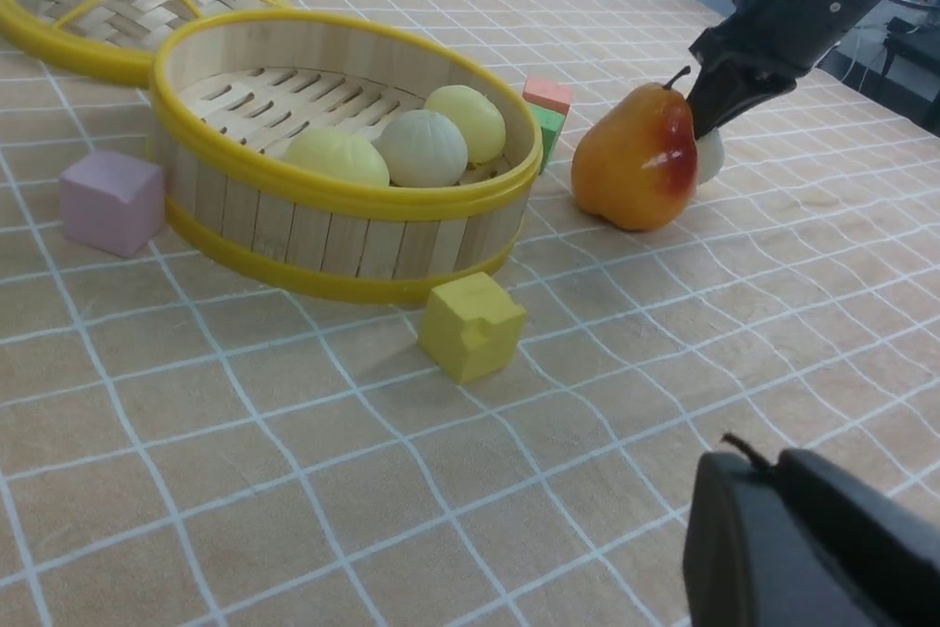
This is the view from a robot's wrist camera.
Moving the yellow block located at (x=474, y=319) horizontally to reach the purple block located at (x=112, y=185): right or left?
left
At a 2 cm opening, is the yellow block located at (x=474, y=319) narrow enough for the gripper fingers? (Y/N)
N
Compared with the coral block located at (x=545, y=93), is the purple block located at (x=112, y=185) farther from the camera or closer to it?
closer
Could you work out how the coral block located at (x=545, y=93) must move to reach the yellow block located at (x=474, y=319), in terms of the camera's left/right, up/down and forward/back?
left 6.2 cm, down 16.2 cm, back 22.8 cm
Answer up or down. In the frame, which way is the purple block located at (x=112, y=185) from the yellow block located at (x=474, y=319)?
up
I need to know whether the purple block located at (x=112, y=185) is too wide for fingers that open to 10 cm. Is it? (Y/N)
N
